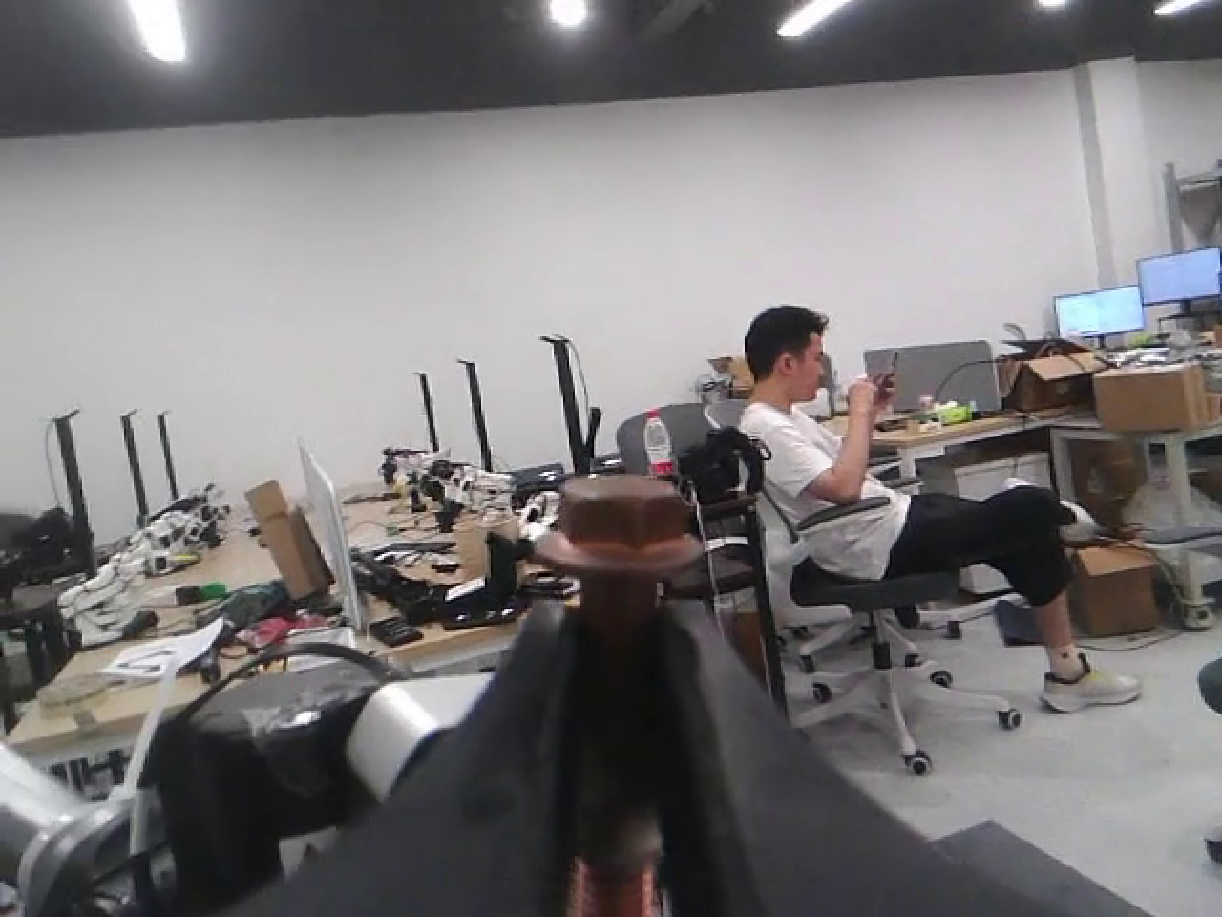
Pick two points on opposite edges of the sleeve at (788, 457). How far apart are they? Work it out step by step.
True span ≈ 18.7 cm
Edge pixels: (762, 431), (812, 481)
Apparent span = √((812 − 762)² + (481 − 431)²) = 71 px
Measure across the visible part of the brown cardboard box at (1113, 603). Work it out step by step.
True span ≈ 29.1 cm
Edge pixels: (1110, 547), (1116, 634)
Apparent span = √((1116 − 1110)² + (634 − 547)²) = 87 px
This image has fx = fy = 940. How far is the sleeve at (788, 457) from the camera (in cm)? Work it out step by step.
Distance = focal length × true span / apparent span = 940 × 18.7 / 71 = 247.6 cm
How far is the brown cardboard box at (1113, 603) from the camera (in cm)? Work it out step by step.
Distance = focal length × true span / apparent span = 940 × 29.1 / 87 = 314.4 cm
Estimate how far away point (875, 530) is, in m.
2.55
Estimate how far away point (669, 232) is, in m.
4.86
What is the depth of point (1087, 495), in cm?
360.4
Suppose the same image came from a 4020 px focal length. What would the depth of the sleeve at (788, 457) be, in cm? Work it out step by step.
Distance = focal length × true span / apparent span = 4020 × 18.7 / 71 = 1058.8 cm
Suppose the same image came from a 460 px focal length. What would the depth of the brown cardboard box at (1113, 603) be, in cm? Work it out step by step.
Distance = focal length × true span / apparent span = 460 × 29.1 / 87 = 153.9 cm
